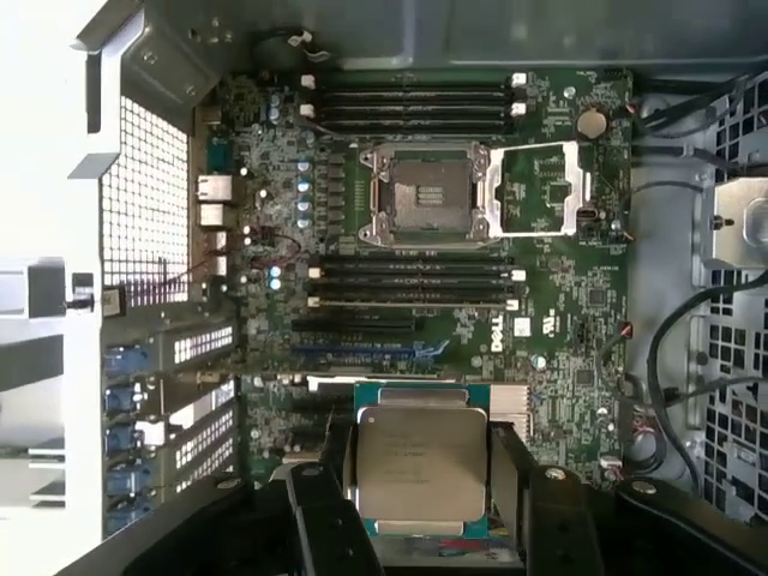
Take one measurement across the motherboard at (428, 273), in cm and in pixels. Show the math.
Real span ≈ 29.1 cm
Opposite edges: (230, 275), (625, 273)
Span in pixels = sqrt((625 - 230)^2 + (275 - 273)^2) = 395 px
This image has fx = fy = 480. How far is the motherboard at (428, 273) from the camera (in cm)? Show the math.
Distance = focal length * real span / span in pixels = 480 * 29.1 / 395 = 35.4 cm
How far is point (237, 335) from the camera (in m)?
0.36
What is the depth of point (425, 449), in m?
0.16
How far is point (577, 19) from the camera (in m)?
0.28
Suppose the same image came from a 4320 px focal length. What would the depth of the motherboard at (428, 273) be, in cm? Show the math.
Distance = focal length * real span / span in pixels = 4320 * 29.1 / 395 = 318.3 cm
